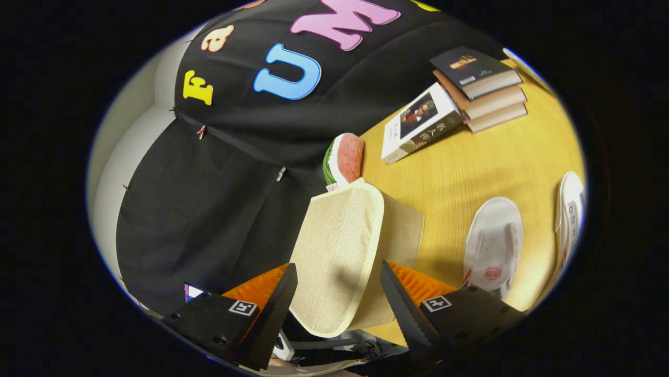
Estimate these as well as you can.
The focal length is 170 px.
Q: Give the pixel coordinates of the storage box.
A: <404, 230>
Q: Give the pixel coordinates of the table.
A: <459, 167>
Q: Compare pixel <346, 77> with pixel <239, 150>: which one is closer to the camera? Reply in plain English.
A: Looking at pixel <346, 77> and pixel <239, 150>, the camera sits closer to pixel <346, 77>.
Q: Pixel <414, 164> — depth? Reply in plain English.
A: Seen from the camera, pixel <414, 164> lies at a depth of 15.7 in.
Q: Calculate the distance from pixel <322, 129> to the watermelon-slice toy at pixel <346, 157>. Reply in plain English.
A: The 3D distance between pixel <322, 129> and the watermelon-slice toy at pixel <346, 157> comes to 13.9 in.
